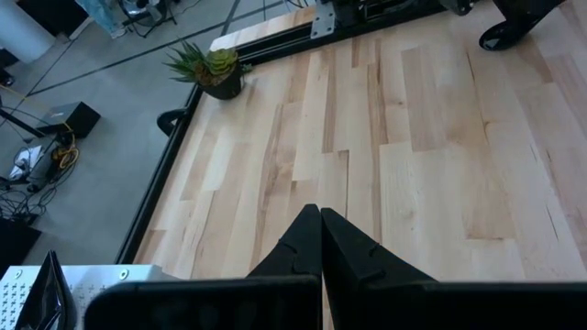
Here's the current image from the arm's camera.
[request] Find the depth of the spot at pixel (304, 233).
[reply] 3.2 inches
[request] Is the spot at pixel (239, 18) in excess of 70 inches from the lens? (yes/no)
[reply] Yes
[request] What's the camera's distance to the spot at pixel (542, 287)?
[reply] 1.4 inches
[request] The spot at pixel (470, 121) and the spot at pixel (103, 149): how much farther off is the second one?
[reply] 86.4 inches
[request] Is the spot at pixel (169, 256) or is the spot at pixel (94, 133) the farther one from the camera?
[reply] The spot at pixel (94, 133)
